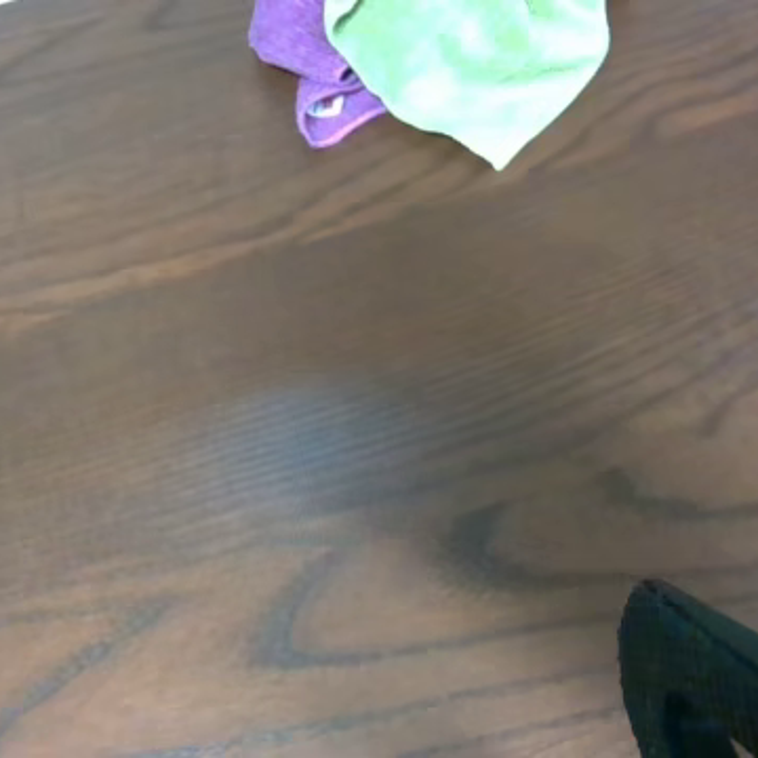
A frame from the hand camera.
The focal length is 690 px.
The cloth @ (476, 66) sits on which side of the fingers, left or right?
Right for the cloth @ (476, 66).
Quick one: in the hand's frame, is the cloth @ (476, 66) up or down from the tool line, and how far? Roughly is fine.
You'd move 0.07 metres up.
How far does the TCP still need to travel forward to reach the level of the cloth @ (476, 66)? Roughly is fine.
About 0.39 metres along the axis.
